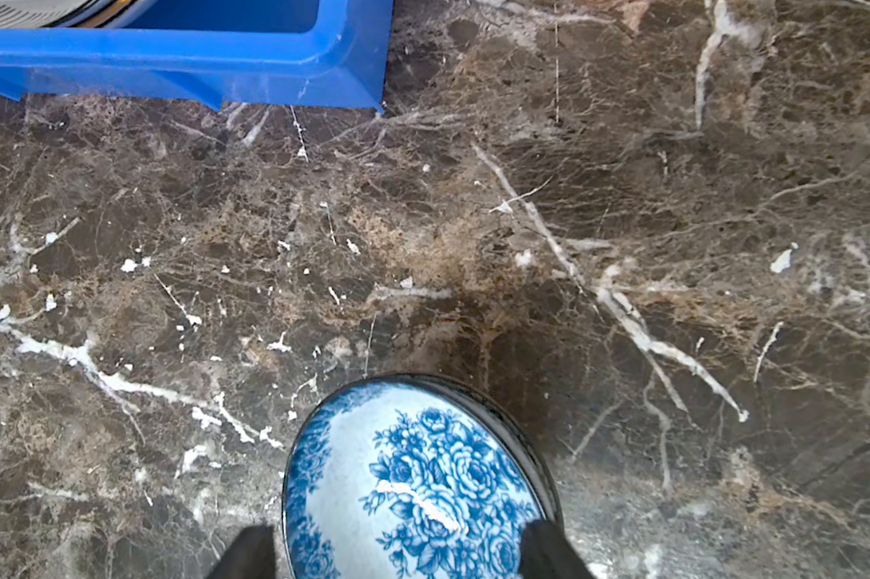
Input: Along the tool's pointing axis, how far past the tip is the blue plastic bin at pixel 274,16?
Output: Approx. 27.2 centimeters
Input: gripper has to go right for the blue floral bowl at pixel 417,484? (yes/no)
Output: Yes
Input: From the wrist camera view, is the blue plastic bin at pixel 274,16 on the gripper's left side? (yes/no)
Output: Yes
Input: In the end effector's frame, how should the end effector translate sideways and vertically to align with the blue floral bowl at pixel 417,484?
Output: 1.1 centimeters to the right and 11.7 centimeters down
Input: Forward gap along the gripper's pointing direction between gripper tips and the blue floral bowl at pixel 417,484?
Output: Approx. 11.4 centimeters
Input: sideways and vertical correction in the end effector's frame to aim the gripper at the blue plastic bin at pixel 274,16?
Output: 6.8 centimeters to the left and 5.9 centimeters up
